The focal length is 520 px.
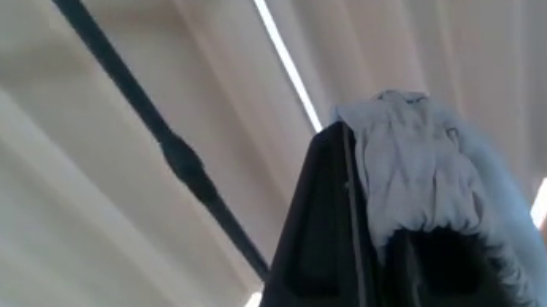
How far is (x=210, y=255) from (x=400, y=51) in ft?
2.057

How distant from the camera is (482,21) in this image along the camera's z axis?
2.771ft

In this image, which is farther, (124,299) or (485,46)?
(124,299)

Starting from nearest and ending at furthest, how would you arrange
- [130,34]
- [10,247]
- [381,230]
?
1. [381,230]
2. [130,34]
3. [10,247]

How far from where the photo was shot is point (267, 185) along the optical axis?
1034 mm

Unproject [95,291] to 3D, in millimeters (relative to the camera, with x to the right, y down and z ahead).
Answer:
(-399, 313, 1206)

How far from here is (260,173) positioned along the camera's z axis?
101.4 centimetres

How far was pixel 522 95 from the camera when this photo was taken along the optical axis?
970 mm

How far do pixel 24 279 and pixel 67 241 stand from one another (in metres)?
0.156

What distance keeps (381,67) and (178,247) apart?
1.927 feet

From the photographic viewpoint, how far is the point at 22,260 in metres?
1.095

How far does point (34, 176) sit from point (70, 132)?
13.3cm

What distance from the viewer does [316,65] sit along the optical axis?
0.857 meters

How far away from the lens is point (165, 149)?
1.872 ft

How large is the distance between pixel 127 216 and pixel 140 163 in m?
0.142

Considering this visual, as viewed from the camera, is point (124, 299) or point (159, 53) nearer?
point (159, 53)

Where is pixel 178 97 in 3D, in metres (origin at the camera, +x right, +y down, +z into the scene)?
(-0.152, -0.091, 0.853)

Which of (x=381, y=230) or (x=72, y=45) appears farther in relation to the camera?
(x=72, y=45)

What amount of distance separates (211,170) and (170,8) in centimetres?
31.7

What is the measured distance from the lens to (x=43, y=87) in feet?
2.691

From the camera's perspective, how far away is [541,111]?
100.4 centimetres

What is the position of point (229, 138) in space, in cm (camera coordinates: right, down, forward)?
(-7.9, -2.8, 93.9)

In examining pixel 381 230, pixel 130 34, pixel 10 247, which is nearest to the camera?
pixel 381 230
